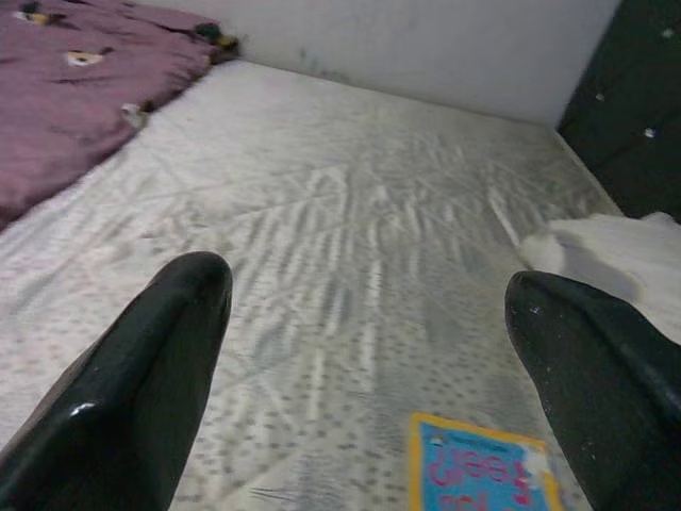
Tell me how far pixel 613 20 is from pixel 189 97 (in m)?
1.151

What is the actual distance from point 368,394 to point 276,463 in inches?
5.14

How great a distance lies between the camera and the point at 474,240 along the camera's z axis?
806mm

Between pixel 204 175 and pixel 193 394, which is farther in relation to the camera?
pixel 204 175

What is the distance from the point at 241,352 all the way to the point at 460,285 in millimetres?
362

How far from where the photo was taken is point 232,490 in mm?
395

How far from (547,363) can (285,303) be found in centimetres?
51.8

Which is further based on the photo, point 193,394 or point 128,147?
point 128,147

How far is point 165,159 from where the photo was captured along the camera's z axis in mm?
826

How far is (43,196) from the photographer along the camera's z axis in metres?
0.663

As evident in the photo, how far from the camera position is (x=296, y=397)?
480 millimetres

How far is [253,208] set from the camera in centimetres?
75.1

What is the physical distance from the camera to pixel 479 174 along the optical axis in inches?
40.56

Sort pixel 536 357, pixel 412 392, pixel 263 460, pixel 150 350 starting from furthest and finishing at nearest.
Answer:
pixel 412 392
pixel 263 460
pixel 536 357
pixel 150 350

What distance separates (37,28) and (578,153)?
59.23 inches

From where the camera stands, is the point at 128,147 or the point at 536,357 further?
the point at 128,147

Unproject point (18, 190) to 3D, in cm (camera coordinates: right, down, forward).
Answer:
(-47.4, -9.4, 63.9)

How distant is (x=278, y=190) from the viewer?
812 millimetres

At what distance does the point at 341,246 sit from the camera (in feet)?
2.332

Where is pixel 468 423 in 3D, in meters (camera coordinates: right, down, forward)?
(0.147, 0.195, 0.498)

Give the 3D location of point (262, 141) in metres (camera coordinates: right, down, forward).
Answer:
(-0.174, -0.249, 0.959)

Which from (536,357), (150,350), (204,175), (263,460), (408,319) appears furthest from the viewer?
(204,175)

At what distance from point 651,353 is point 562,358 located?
0.057 ft
